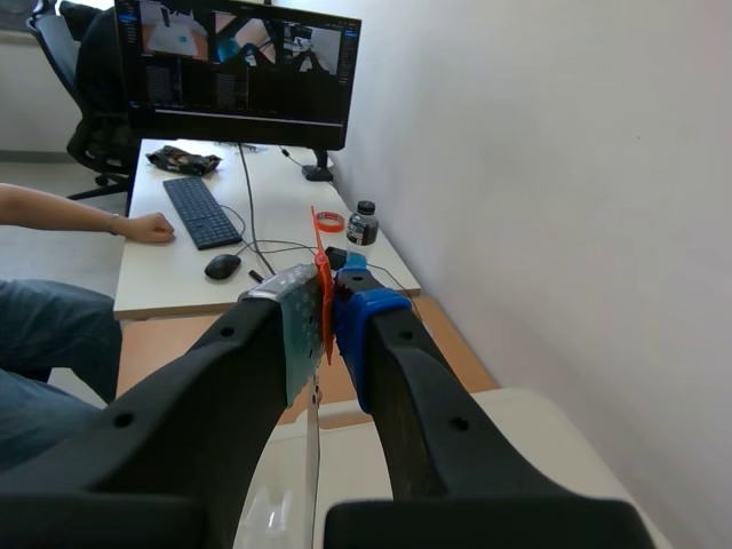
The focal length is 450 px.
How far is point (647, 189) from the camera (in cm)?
59.3
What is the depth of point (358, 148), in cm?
153.3
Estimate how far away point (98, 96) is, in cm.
205.4
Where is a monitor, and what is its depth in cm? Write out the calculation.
Pixel: (235, 69)
Edges: (120, 54), (351, 94)
Size in the image = √((351 − 120)² + (94 − 54)²) = 234 px
Real size ≈ 59.7 cm
Distance from the camera = focal length × real size ÷ size in the image = 450 × 59.7 ÷ 234 = 114.8 cm
